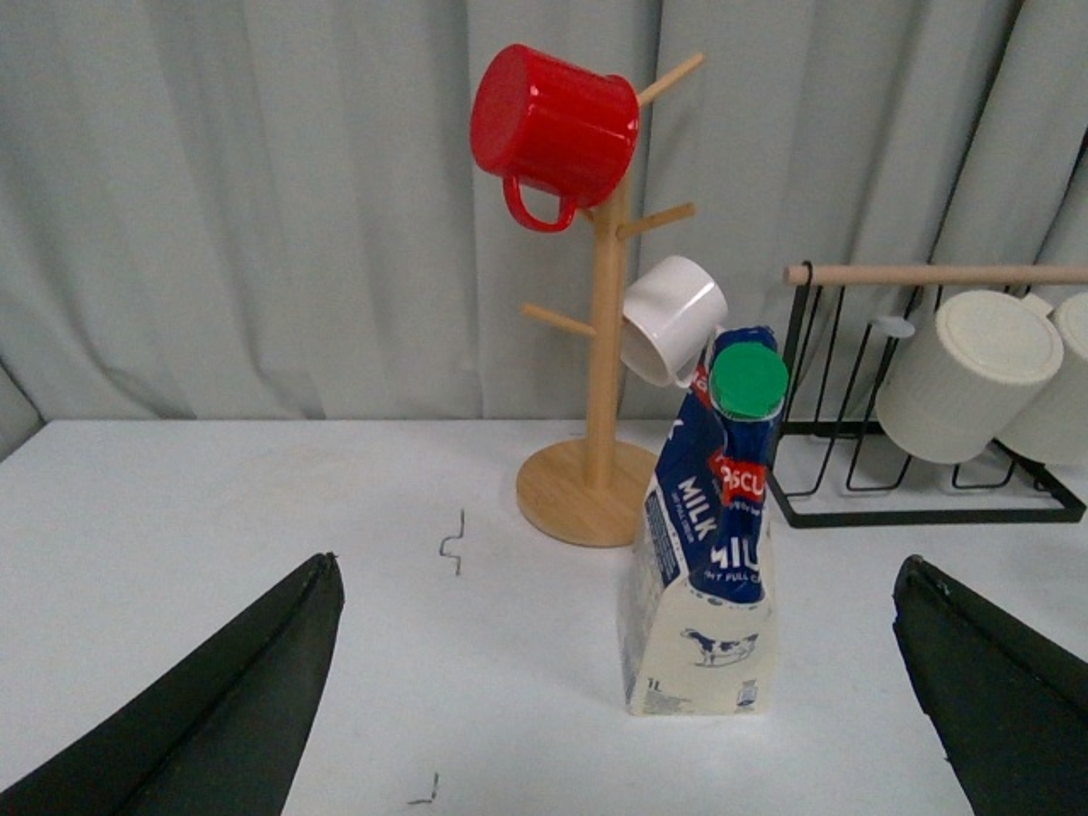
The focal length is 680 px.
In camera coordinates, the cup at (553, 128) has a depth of 34.2 centimetres.
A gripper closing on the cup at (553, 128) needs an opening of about 8.9 centimetres.
